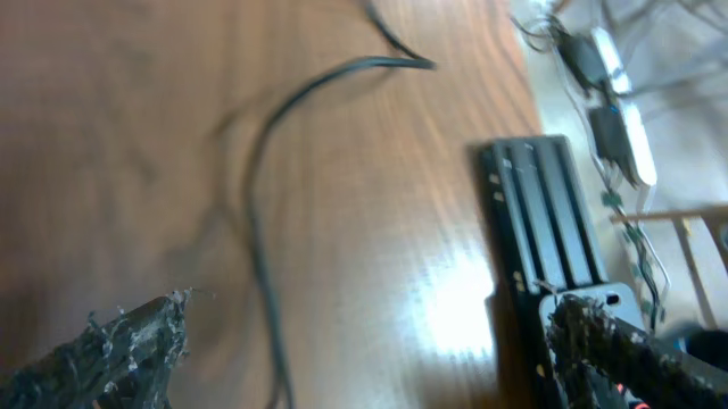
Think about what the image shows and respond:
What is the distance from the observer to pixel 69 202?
0.201 metres

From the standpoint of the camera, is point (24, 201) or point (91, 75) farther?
point (91, 75)

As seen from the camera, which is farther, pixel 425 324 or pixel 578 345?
pixel 425 324

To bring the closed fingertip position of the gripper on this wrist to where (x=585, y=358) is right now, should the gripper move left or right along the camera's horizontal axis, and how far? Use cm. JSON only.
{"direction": "right", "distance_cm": 4.8}

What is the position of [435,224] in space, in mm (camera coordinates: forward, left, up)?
(242, -49, -14)

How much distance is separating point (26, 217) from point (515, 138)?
298 mm

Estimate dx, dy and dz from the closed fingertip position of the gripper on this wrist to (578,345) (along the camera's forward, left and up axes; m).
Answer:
(-0.014, -0.048, 0.003)

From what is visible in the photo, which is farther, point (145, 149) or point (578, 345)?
point (145, 149)

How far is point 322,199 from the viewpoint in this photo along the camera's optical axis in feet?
0.758

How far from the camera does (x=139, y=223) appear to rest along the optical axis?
206 mm

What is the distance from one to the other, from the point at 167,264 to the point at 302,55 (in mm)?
159

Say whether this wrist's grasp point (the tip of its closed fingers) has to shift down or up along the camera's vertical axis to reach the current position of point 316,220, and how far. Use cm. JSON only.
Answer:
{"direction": "up", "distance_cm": 2.4}

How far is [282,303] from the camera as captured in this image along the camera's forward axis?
0.211 m

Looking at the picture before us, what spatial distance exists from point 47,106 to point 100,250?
9.2 cm

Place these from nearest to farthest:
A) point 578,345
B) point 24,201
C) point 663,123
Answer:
point 578,345 → point 24,201 → point 663,123

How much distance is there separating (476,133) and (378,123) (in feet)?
0.238

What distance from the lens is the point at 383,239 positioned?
233mm

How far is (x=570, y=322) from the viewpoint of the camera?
0.084 meters

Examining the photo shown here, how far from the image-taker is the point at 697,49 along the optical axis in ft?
3.495

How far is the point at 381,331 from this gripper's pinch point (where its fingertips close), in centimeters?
13.1

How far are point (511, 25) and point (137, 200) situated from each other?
301 mm

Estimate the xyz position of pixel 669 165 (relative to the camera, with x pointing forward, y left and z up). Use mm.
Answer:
(945, -799, 98)

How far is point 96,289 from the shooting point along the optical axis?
0.194m

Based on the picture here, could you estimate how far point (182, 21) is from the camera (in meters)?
0.241

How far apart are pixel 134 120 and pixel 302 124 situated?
0.099 m

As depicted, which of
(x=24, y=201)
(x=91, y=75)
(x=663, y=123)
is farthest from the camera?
(x=663, y=123)

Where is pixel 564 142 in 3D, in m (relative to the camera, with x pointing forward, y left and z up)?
(0.261, -0.145, 0.043)
